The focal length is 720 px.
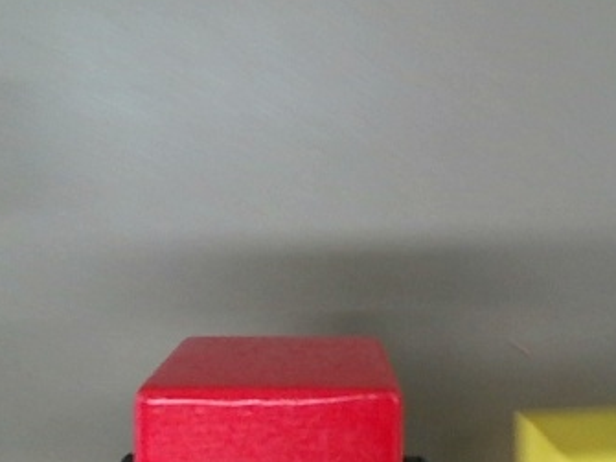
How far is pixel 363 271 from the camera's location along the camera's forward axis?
0.296 m

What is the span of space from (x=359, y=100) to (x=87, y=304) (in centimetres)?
13.9

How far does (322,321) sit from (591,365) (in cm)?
11.7

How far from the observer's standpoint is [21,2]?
27.9cm

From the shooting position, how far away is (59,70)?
0.928ft

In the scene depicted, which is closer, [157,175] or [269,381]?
[269,381]

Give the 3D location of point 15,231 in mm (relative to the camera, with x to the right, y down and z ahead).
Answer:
(-118, 0, 290)

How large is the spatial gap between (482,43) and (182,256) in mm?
150

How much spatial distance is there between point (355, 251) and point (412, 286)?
2.8 centimetres

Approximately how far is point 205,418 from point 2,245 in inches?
7.35

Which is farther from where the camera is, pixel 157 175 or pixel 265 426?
pixel 157 175

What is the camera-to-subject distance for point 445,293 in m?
0.298

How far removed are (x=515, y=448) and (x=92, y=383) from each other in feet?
0.598

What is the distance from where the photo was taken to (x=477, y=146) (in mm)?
292

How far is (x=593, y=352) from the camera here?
0.995ft

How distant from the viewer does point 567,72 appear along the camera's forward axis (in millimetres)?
289

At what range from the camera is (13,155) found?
286mm

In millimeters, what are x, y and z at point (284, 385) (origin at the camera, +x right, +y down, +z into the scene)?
(-5, 30, 141)

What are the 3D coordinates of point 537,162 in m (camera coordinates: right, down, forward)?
(0.095, -0.028, 0.293)

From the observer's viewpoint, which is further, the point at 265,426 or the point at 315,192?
the point at 315,192

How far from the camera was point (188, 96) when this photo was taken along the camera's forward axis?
11.25 inches
